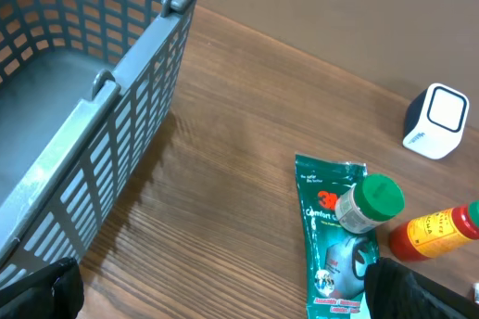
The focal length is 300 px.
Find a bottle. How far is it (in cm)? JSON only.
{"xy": [427, 236], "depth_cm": 42.3}
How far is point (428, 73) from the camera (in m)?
0.64
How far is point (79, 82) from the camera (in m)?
0.48
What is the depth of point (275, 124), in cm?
56.8
